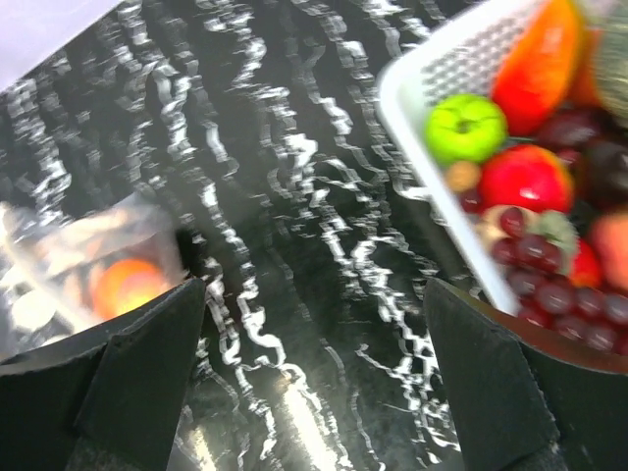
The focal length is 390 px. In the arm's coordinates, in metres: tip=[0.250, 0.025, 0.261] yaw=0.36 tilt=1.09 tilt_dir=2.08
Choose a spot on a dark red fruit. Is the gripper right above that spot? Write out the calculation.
Dark red fruit: at (502, 252)
Where the gripper would land: (386, 305)
Offset right in the picture ≈ 0.093 m
Offset up in the picture ≈ 0.031 m
Picture right, in the arm's axes = (cos(yaw), sin(yaw)) = (cos(0.36), sin(0.36)) = (0.936, 0.352)
Picture up, in the arm's axes = (-sin(yaw), cos(yaw)) = (-0.352, 0.936)
Move = offset right * picture right + offset up * picture up = 0.093 * (0.936, 0.352) + 0.031 * (-0.352, 0.936) = (0.076, 0.062) m
Goal = tip + move = (0.250, 0.025) + (0.076, 0.062) = (0.326, 0.087) m
Length of the move = sqrt(0.076^2 + 0.062^2) = 0.098 m
Lined up (within 0.02 m)? 0.098 >= 0.02, so no
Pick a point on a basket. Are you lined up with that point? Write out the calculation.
Basket: at (458, 61)
Where the gripper would land: (386, 305)
Offset right in the picture ≈ 0.080 m
Offset up in the picture ≈ 0.201 m
Picture right, in the arm's axes = (cos(yaw), sin(yaw)) = (cos(0.36), sin(0.36)) = (0.936, 0.352)
Picture up, in the arm's axes = (-sin(yaw), cos(yaw)) = (-0.352, 0.936)
Move = offset right * picture right + offset up * picture up = 0.080 * (0.936, 0.352) + 0.201 * (-0.352, 0.936) = (0.004, 0.216) m
Goal = tip + move = (0.250, 0.025) + (0.004, 0.216) = (0.254, 0.241) m
Length of the move = sqrt(0.004^2 + 0.216^2) = 0.216 m
Lined up (within 0.02 m)? 0.216 >= 0.02, so no
